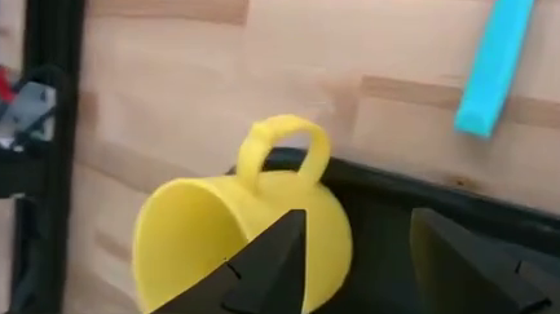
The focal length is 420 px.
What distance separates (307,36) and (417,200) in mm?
123

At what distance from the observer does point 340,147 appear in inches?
9.80

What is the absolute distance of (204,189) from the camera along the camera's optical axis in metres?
0.192

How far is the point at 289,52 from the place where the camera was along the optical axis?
0.891 feet

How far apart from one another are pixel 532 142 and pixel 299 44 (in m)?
0.148

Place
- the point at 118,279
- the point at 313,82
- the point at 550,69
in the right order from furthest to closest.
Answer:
the point at 118,279 → the point at 313,82 → the point at 550,69

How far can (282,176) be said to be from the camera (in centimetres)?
22.0

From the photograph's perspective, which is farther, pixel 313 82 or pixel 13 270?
pixel 13 270

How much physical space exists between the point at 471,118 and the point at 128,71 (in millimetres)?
296

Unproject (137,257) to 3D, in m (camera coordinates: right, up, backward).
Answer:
(-0.070, -0.050, -0.216)

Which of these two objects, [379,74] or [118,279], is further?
[118,279]

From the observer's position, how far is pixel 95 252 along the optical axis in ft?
1.406

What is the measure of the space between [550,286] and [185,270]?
0.622 ft

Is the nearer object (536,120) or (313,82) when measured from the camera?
(536,120)

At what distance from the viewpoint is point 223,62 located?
30.8cm

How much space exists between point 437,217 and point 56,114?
0.418 meters

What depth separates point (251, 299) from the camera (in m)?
0.062

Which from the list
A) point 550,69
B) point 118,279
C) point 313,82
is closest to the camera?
point 550,69

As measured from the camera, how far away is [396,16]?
224mm

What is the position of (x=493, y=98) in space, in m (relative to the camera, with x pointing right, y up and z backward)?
(0.098, 0.027, -0.184)

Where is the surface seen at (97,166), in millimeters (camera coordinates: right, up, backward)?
(-170, -9, -417)

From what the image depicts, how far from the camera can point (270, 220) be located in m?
0.189

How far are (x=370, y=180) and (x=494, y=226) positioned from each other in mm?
65
